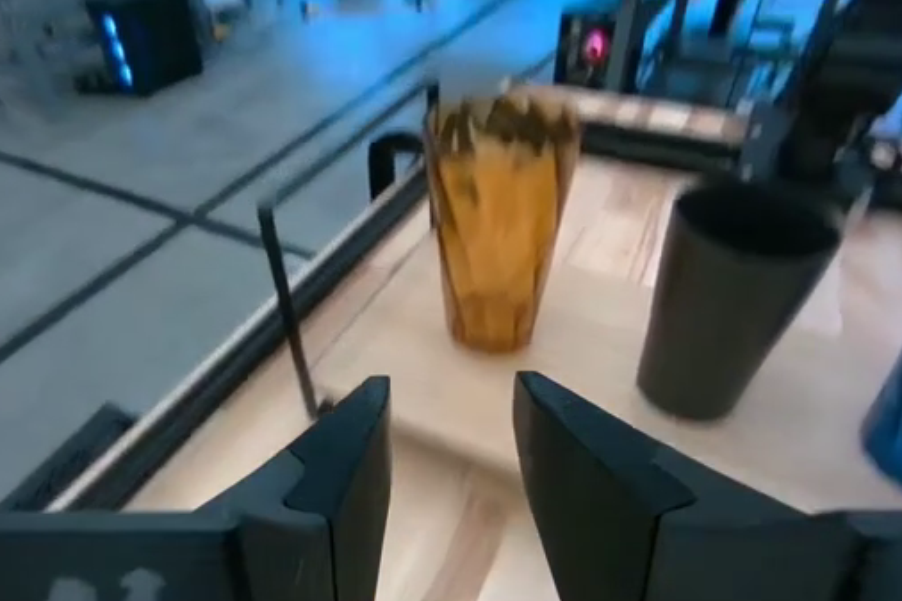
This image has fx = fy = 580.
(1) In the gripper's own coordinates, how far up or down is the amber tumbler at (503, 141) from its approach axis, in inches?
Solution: up by 1.0 in
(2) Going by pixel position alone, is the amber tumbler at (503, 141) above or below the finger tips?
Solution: above
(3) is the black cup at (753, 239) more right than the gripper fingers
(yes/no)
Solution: yes
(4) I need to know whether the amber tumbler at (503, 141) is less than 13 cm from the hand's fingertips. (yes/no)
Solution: no
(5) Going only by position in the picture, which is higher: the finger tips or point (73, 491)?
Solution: the finger tips
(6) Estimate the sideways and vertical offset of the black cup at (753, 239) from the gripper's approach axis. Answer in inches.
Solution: right by 7.2 in and down by 0.8 in
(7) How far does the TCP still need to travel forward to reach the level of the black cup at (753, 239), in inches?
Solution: around 8.2 in
